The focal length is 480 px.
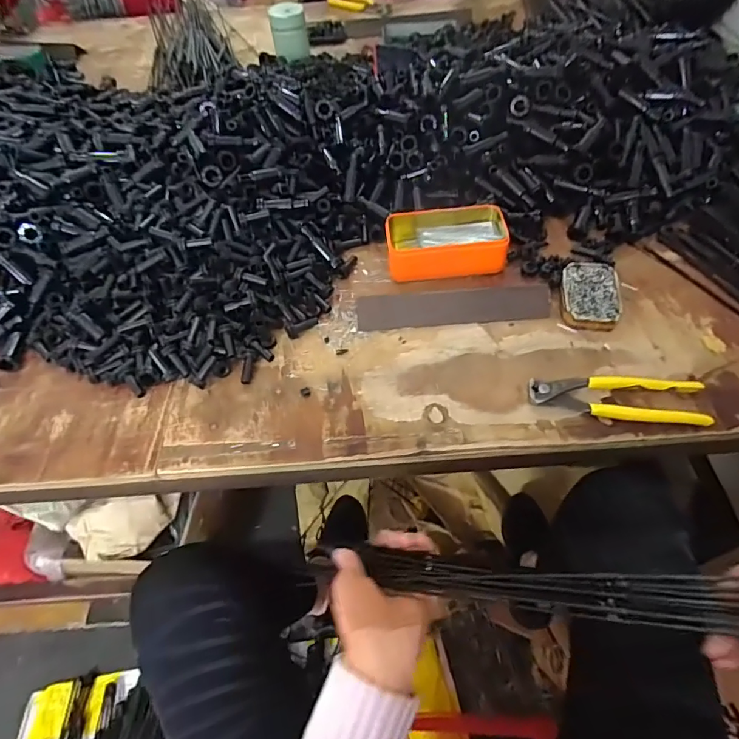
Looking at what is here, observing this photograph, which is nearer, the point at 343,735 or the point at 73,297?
the point at 343,735

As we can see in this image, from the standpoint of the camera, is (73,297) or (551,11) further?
(551,11)

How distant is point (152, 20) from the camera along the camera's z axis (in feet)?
3.474

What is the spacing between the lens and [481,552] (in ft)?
3.180

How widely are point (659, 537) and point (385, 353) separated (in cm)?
32.3

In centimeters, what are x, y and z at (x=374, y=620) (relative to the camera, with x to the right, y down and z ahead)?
(0.4, 19.1, 37.0)

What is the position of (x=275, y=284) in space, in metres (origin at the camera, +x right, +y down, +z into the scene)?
(-0.110, -0.101, 0.564)

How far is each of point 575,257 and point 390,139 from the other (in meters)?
0.301

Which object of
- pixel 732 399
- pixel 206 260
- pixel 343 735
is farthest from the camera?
pixel 206 260

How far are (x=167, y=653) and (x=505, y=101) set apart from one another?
0.739m

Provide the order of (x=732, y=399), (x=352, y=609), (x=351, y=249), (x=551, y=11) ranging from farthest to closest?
(x=551, y=11)
(x=351, y=249)
(x=732, y=399)
(x=352, y=609)

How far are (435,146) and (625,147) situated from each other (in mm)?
248

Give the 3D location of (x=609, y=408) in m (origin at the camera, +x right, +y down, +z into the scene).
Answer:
(0.235, 0.038, 0.463)

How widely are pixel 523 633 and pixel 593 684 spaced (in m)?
0.641

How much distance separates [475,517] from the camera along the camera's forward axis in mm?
1049

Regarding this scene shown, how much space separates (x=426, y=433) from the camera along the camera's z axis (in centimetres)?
47.3

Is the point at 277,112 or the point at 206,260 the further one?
the point at 277,112

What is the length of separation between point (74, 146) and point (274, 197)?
29.8cm

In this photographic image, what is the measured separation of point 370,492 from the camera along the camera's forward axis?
114.8cm

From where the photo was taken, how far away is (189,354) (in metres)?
0.529

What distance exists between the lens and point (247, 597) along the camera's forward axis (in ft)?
3.742

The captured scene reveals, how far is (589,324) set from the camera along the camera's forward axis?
20.50 inches

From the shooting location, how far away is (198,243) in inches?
21.84
